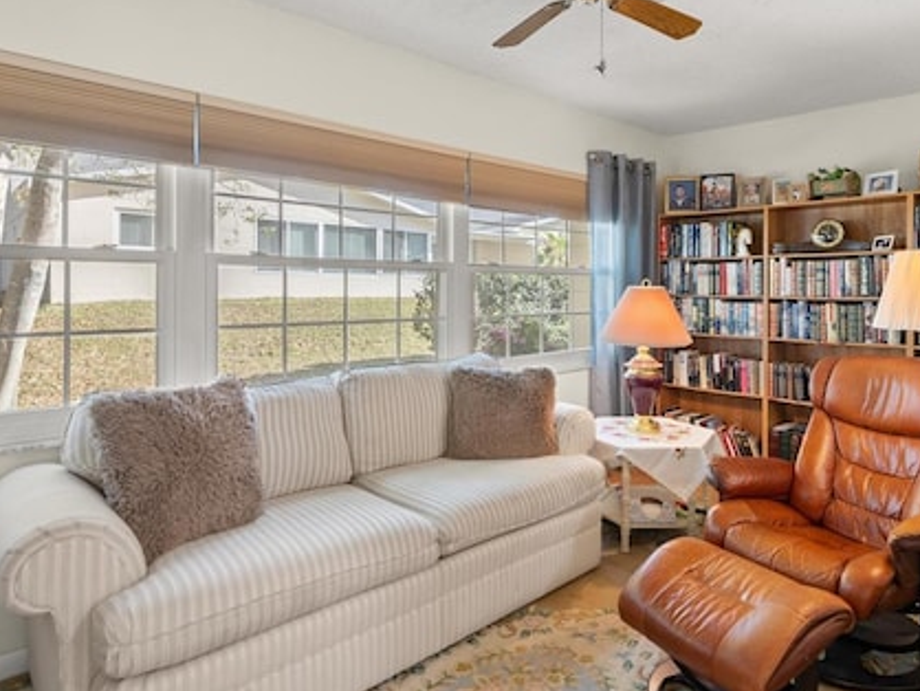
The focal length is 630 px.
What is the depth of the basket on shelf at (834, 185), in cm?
376.2
